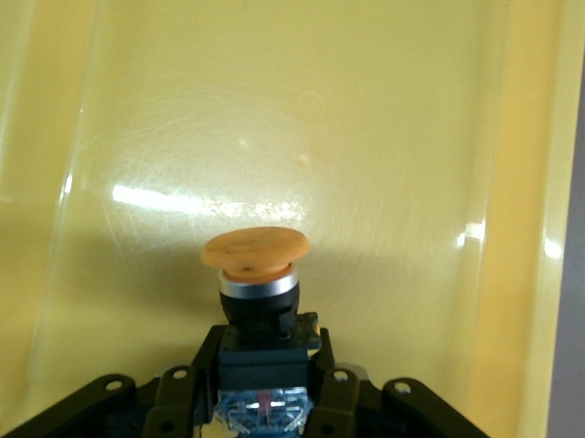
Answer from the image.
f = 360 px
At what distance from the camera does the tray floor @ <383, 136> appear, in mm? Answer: Around 189 millimeters.
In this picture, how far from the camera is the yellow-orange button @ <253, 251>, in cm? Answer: Around 12.8 centimeters.
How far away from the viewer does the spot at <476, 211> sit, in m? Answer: Around 0.199 meters.
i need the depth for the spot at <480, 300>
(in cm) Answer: Around 19.6 centimeters.
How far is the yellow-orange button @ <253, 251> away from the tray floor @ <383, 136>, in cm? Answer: Around 10.4 centimeters.
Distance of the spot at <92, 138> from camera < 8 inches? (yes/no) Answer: Yes.
